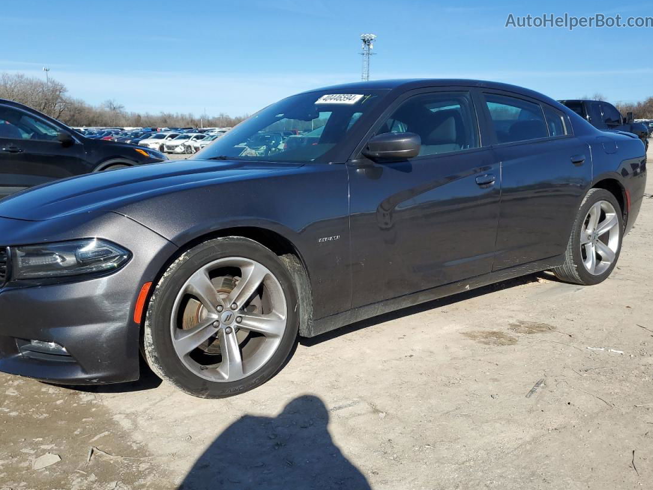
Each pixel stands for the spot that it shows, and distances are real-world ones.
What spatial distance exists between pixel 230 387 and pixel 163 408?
1.10ft

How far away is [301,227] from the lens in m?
3.02

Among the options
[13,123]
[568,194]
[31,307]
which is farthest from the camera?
[13,123]

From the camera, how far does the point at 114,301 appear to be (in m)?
2.51

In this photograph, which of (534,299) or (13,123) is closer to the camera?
(534,299)

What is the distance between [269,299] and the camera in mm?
3051

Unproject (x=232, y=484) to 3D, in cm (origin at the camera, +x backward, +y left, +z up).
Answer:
(-220, 36, -92)

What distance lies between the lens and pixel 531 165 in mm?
4145

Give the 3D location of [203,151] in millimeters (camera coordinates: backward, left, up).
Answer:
(-4101, 865, 657)

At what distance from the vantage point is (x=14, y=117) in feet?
24.5

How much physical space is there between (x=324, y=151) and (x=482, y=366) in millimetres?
1516

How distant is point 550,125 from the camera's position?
4.55 meters

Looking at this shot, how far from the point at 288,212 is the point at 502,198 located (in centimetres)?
167

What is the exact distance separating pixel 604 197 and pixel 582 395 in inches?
93.1

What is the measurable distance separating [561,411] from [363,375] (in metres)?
1.00

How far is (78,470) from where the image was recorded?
7.53ft

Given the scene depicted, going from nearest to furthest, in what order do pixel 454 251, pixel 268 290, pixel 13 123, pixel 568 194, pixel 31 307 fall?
pixel 31 307 → pixel 268 290 → pixel 454 251 → pixel 568 194 → pixel 13 123

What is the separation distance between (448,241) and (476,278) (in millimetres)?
453

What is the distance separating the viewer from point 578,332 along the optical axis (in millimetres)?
3847

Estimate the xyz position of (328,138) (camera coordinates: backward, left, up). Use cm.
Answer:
(-349, -1, 63)

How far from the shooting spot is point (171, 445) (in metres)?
2.48

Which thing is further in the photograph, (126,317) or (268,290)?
(268,290)
